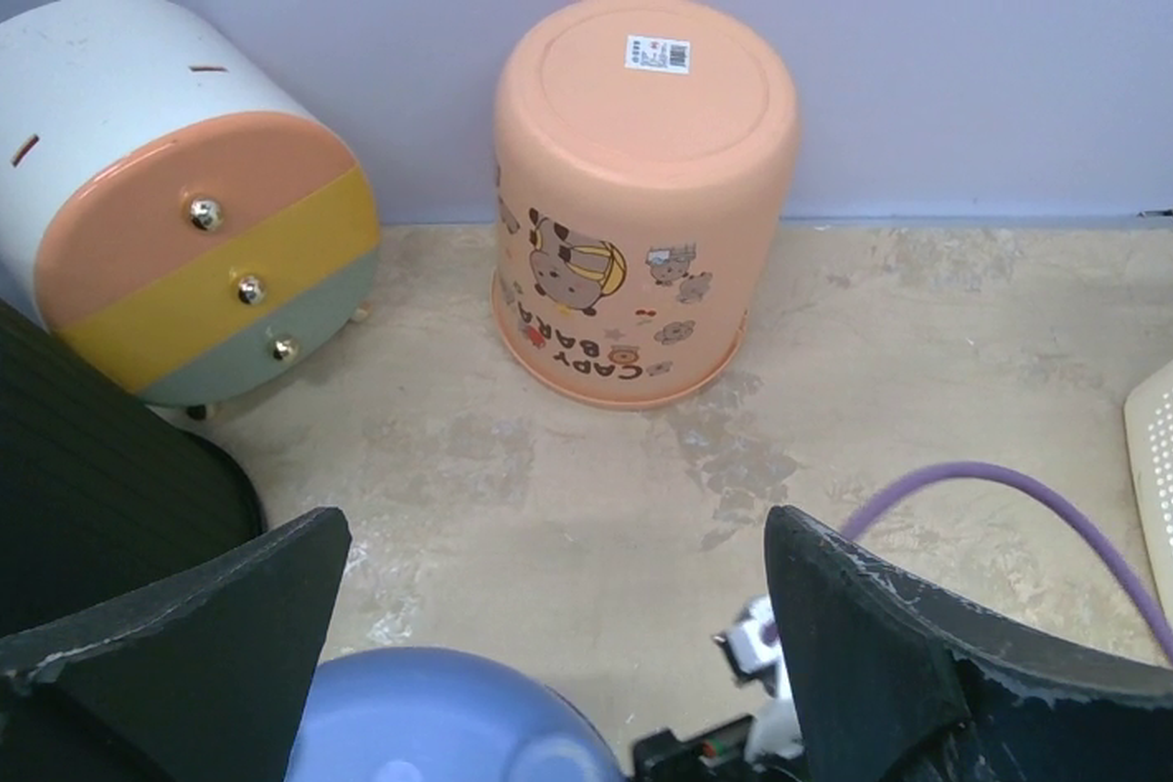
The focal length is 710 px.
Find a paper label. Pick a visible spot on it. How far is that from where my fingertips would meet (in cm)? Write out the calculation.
Where the fingertips would meet: pixel (558, 518), depth: about 14.8 cm
Paper label: pixel (654, 53), depth: about 47.5 cm
Forward = object depth - fingertip depth = 47.5 - 14.8 = 32.7 cm
Right of the fingertips: about 4.8 cm
Down from the fingertips: about -25.9 cm
Distance = sqrt(forward^2 + right^2 + down^2) = sqrt(32.7^2 + 4.8^2 + (-25.9)^2) = 42.0 cm
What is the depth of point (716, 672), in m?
0.527
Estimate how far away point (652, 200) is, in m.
0.426
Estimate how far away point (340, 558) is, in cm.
14.2
